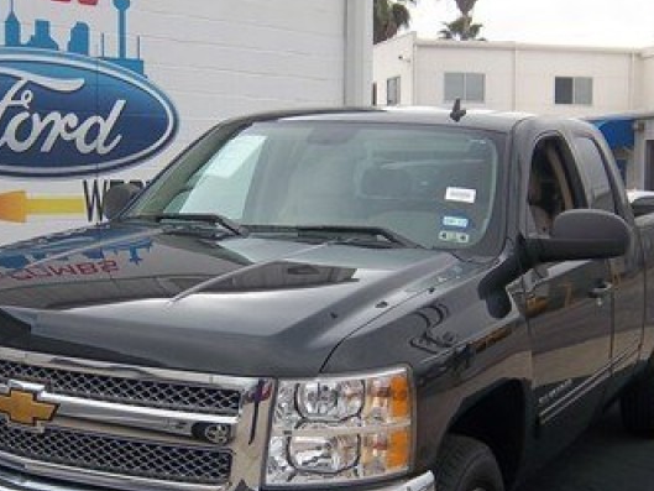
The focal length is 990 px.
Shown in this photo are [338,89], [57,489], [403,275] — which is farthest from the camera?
[338,89]

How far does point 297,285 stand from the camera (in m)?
2.95

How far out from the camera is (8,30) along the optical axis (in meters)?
6.93

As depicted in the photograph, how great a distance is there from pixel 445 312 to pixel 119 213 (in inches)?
74.2

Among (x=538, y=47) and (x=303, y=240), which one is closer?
(x=303, y=240)

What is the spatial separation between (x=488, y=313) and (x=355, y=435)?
89 cm

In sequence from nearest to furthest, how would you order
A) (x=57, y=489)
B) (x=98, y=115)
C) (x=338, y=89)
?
1. (x=57, y=489)
2. (x=98, y=115)
3. (x=338, y=89)

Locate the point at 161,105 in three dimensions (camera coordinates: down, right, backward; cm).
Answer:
(-112, -132, -786)

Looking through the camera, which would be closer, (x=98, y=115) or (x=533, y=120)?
(x=533, y=120)

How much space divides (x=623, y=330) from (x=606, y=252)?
1364 millimetres

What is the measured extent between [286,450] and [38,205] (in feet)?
16.9

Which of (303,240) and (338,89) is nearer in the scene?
(303,240)

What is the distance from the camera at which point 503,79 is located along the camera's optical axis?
3662cm

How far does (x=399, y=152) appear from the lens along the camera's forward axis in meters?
4.08

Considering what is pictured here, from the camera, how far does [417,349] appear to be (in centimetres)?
279

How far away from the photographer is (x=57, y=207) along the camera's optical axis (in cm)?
730

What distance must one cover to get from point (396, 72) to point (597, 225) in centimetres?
3345

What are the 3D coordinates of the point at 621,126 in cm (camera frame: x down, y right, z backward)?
(-356, 877, -3119)

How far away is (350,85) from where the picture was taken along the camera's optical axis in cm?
943

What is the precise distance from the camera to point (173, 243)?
358cm

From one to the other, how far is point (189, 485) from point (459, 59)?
3427 centimetres

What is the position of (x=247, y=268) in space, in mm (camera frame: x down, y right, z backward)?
(75, -253, -3154)

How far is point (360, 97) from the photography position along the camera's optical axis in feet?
31.7
